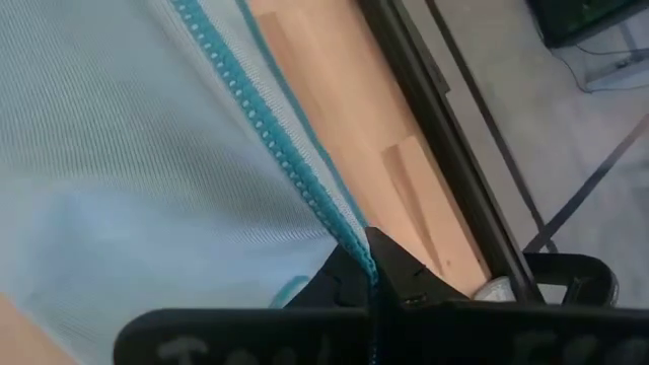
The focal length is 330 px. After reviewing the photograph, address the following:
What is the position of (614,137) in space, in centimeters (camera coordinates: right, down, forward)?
(202.4, -33.3, 229.2)

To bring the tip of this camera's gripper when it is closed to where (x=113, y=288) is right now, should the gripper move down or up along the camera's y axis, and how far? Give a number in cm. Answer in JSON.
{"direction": "down", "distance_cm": 2.8}

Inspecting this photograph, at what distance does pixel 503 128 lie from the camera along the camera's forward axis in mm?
1724

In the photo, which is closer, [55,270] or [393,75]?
[55,270]

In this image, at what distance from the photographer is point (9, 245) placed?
0.132 m

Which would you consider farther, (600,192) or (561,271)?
(600,192)

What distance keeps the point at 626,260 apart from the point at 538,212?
905 mm

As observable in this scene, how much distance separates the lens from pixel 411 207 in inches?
9.40

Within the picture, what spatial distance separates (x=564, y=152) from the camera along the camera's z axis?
195.8 centimetres

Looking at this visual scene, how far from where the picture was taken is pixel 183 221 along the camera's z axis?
0.510 ft

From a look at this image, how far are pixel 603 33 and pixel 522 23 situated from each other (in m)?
0.566

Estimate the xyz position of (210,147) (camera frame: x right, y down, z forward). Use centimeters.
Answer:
(-5.4, -1.7, 15.2)

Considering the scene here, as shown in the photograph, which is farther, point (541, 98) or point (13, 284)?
point (541, 98)

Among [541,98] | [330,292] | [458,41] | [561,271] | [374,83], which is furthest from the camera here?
[541,98]

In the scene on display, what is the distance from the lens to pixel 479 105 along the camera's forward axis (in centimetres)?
166.5

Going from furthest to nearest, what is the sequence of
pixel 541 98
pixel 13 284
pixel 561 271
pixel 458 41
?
pixel 541 98 → pixel 458 41 → pixel 561 271 → pixel 13 284

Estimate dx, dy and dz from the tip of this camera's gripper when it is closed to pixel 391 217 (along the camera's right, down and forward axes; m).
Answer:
(0.035, 0.004, 0.120)

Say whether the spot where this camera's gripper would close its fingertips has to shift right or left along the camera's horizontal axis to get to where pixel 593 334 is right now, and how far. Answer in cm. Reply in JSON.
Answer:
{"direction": "right", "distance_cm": 1.8}

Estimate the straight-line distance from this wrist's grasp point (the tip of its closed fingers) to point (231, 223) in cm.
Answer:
7.6

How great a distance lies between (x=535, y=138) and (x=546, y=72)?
1.703 feet

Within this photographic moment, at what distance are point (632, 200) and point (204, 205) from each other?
3004mm

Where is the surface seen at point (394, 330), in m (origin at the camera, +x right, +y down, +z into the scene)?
(0.014, 0.030, 0.068)

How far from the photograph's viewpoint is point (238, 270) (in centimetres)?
16.4

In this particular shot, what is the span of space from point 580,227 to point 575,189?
229 millimetres

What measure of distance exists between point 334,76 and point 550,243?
194.4cm

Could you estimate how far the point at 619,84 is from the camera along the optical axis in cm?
223.1

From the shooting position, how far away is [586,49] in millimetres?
2207
